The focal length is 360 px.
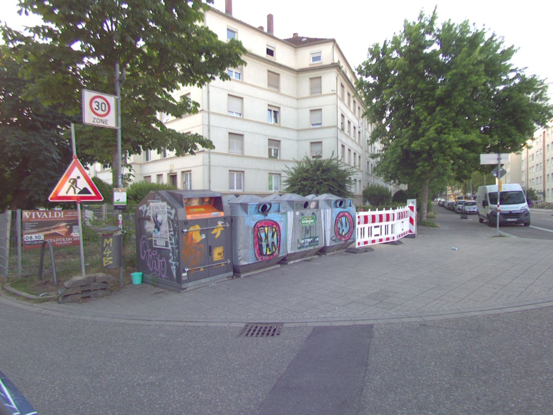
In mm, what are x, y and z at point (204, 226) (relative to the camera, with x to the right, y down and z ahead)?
(-1311, 347, 6602)

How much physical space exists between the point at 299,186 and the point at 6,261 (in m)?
13.1

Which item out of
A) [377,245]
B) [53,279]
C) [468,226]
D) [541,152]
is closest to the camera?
[53,279]

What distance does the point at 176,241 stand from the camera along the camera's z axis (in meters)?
6.31

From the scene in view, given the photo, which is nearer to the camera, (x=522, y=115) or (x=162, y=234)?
(x=162, y=234)

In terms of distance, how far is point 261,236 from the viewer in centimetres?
737

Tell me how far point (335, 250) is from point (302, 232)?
5.73ft

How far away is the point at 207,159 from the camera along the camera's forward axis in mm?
27387

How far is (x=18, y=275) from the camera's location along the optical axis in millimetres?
8150

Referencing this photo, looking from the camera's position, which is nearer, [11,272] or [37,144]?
[11,272]

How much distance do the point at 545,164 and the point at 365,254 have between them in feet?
256

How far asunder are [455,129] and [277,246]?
1332 cm

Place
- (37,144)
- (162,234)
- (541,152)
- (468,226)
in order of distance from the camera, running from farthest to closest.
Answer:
(541,152) → (468,226) → (37,144) → (162,234)

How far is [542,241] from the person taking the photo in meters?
11.2

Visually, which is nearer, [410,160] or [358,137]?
[410,160]

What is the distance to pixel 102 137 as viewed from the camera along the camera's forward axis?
849cm

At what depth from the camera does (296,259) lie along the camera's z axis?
8584 millimetres

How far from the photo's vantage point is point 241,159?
97.5 feet

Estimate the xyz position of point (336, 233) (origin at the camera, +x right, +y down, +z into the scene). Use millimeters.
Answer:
(1590, 680, 9460)

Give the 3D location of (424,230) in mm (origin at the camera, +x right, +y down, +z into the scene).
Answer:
(7065, 1083, 16859)

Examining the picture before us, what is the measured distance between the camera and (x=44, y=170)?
38.8ft

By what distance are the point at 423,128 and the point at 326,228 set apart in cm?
1091

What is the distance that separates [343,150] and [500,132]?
64.8 ft
